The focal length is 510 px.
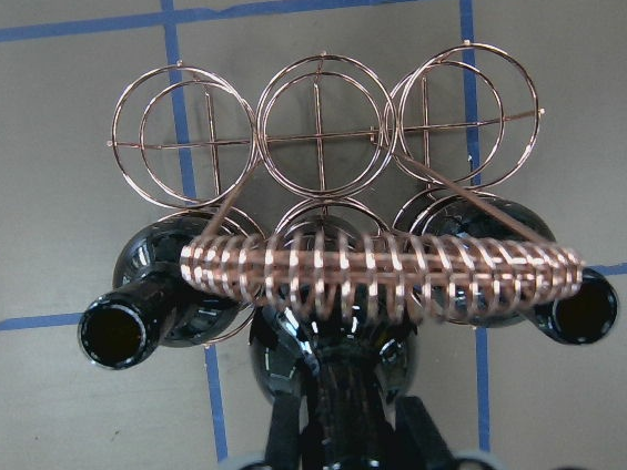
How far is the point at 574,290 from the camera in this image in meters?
0.119

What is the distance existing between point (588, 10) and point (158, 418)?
1.646ft

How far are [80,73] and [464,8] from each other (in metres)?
0.313

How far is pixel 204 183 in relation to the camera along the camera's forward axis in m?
0.427

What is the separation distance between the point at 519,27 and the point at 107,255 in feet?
1.277

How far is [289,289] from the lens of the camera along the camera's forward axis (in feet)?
0.371

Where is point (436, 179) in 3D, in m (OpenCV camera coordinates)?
(0.098, -0.045, 0.407)

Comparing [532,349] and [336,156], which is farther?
[532,349]

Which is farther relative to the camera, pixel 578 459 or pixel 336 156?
pixel 578 459

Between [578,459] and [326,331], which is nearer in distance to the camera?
[326,331]

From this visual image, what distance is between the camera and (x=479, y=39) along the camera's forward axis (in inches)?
16.25

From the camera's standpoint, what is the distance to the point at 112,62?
41.3 centimetres

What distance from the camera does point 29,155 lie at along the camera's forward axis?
16.67 inches

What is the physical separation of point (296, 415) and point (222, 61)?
340mm

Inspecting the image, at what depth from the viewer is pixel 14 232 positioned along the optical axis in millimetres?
433

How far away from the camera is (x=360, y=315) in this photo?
0.611 feet

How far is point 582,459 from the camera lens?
1.540 feet

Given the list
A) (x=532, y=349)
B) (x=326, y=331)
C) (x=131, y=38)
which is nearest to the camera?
(x=326, y=331)

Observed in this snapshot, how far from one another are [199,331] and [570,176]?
33.5 centimetres

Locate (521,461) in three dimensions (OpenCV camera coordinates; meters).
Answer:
(0.191, 0.209, 0.469)

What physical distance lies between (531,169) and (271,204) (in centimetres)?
21.9

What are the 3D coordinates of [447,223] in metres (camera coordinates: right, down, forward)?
(0.075, -0.006, 0.286)

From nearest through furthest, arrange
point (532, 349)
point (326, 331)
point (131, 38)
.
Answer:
point (326, 331), point (131, 38), point (532, 349)
